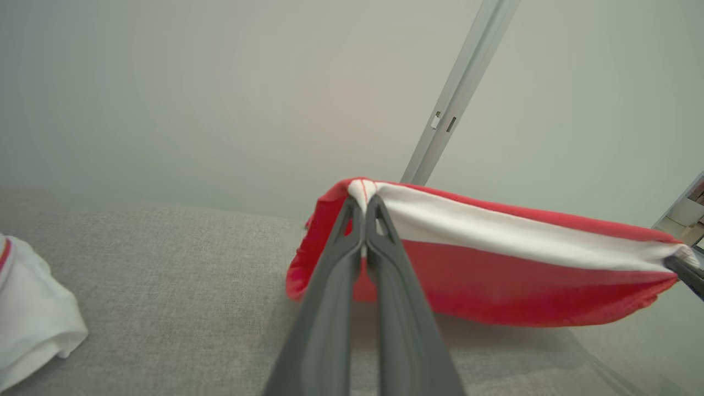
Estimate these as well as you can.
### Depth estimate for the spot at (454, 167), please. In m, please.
The camera is separated from the spot at (454, 167) by 0.663 metres.

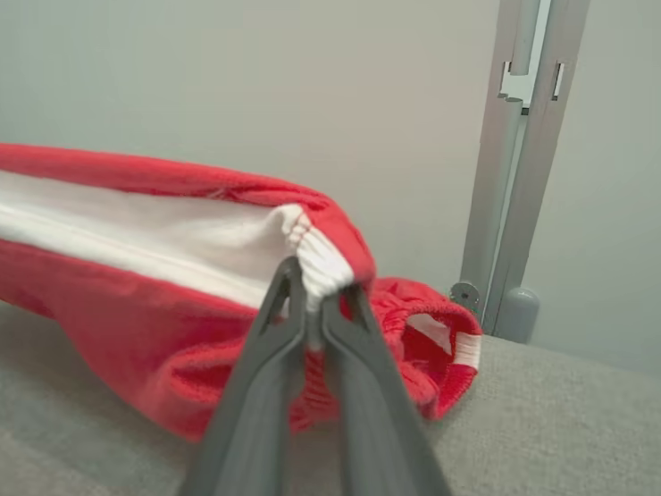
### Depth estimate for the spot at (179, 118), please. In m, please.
The camera is separated from the spot at (179, 118) by 0.657 metres.

